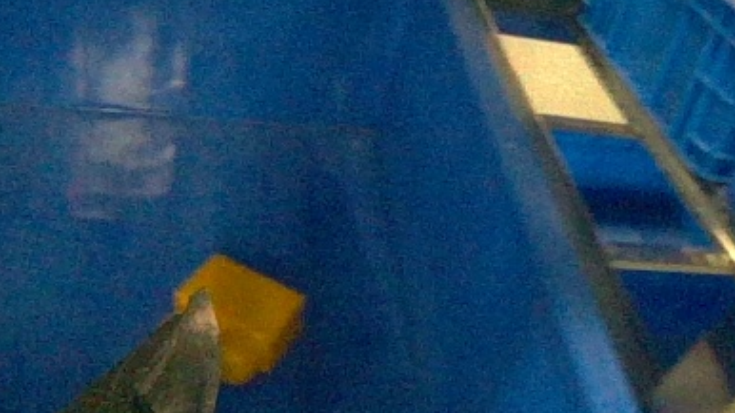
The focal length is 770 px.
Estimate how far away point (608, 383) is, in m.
0.276
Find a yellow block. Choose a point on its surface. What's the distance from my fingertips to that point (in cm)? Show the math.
Where the fingertips would meet: at (529, 340), depth ≈ 10.0 cm
Yellow block: at (259, 313), depth ≈ 43.4 cm
Ahead = object depth - fingertip depth = 43.4 - 10.0 = 33.4 cm
Right of the fingertips ≈ -12.3 cm
Down from the fingertips ≈ 6.0 cm
Total distance = sqrt(ahead^2 + right^2 + down^2) = sqrt(33.4^2 + (-12.3)^2 + 6.0^2) = 36.1 cm
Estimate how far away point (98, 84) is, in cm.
57.8
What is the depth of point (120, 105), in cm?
59.0
